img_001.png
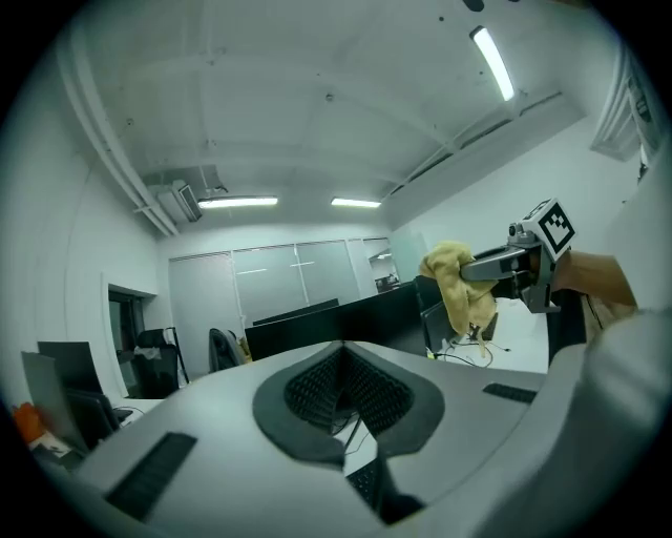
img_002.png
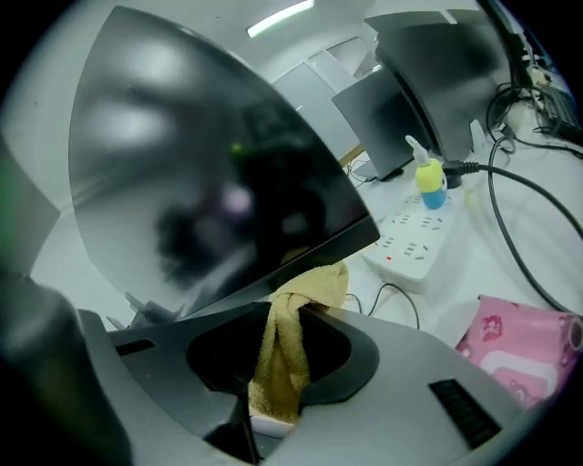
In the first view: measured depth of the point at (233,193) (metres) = 2.7
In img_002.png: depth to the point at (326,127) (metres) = 1.9
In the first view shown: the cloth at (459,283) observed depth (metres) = 0.2
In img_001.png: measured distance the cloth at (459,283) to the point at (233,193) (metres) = 3.7
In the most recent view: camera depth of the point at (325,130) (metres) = 1.9
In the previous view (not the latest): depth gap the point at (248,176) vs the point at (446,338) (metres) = 1.7
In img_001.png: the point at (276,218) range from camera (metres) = 3.0
